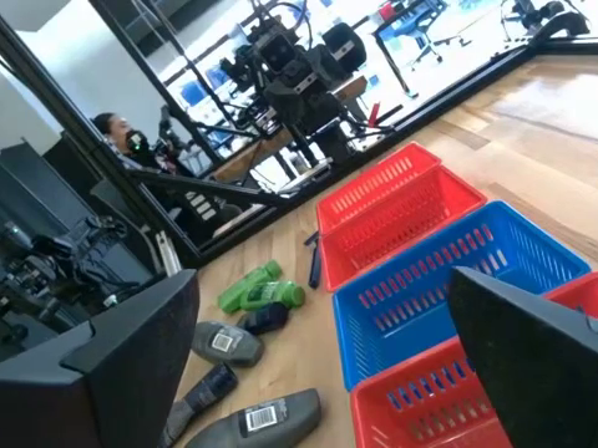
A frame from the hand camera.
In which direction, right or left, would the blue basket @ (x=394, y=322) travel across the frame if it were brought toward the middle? left
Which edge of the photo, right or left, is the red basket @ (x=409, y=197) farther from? left
